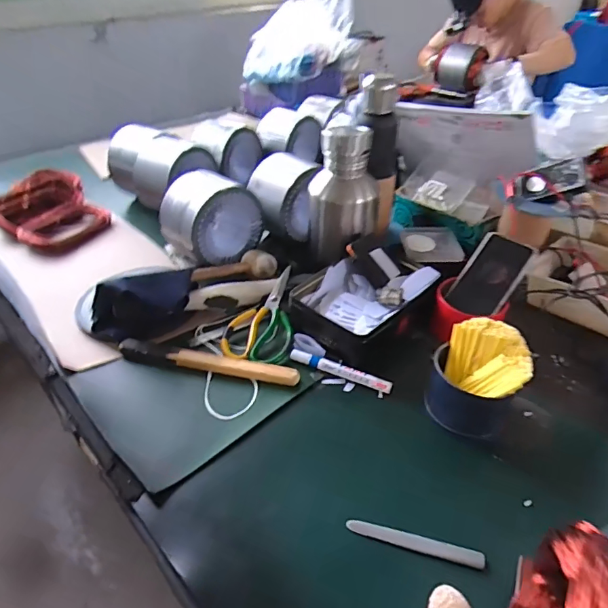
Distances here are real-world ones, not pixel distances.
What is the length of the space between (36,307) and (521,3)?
1961 mm

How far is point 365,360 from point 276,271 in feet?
0.83

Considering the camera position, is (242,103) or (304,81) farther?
(242,103)

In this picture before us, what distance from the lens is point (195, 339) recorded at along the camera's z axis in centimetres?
67.7

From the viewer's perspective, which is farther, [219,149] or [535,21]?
[535,21]

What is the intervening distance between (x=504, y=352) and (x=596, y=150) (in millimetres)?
985

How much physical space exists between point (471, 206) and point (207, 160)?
553mm

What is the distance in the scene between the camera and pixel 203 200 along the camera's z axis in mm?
766

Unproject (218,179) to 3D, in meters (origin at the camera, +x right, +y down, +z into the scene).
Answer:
(-0.151, -0.219, 0.812)

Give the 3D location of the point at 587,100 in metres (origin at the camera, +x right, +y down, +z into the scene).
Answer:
(0.800, -0.572, 1.299)

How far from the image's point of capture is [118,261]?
0.90m

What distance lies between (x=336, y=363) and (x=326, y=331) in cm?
5.6

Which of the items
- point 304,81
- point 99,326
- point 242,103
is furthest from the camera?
point 242,103

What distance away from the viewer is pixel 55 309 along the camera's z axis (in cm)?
72.5

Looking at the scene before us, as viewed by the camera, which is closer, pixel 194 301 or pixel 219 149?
pixel 194 301

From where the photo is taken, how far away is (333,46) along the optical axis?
1.47 m

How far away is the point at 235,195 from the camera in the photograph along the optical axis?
80.0 centimetres

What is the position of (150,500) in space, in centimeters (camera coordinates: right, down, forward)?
(-16.0, 20.5, 48.2)

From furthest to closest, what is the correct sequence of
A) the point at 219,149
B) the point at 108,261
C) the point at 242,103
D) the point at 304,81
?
the point at 242,103, the point at 304,81, the point at 219,149, the point at 108,261

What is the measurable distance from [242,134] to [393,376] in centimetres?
70.8

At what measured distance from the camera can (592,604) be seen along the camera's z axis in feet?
0.78

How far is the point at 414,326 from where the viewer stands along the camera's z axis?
2.359 ft

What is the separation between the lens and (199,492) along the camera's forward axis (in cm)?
49.1
